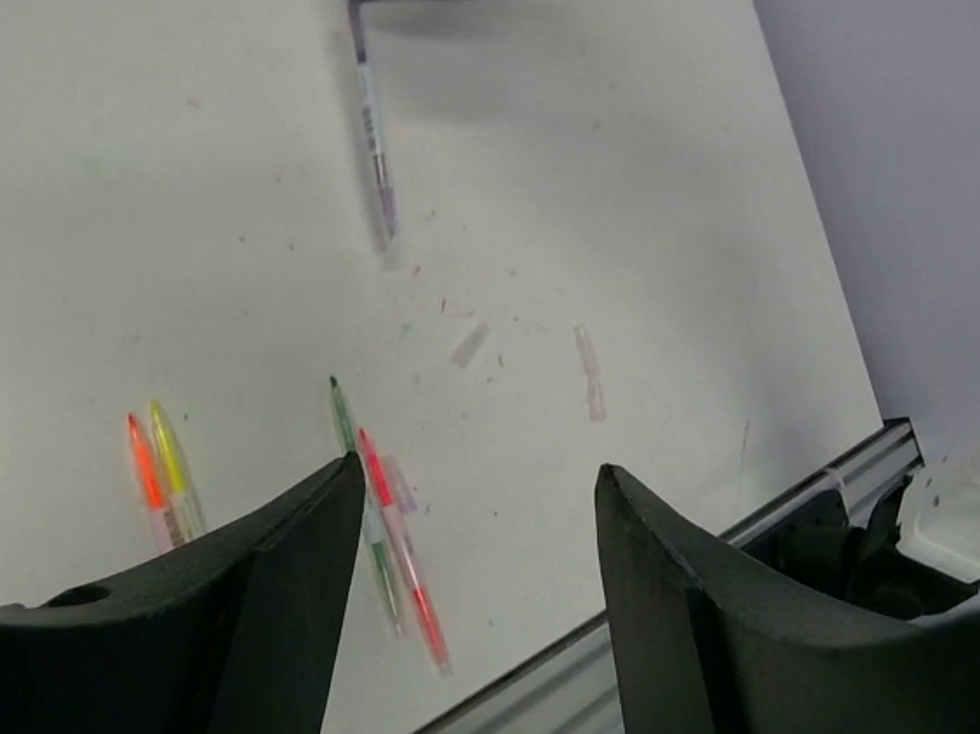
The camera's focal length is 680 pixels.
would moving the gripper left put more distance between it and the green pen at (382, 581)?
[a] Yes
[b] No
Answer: [b]
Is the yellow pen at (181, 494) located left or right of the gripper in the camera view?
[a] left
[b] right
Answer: [a]
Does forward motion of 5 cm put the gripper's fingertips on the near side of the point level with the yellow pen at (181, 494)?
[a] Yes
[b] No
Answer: [a]
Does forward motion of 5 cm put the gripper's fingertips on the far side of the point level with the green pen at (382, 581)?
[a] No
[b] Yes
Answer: [a]
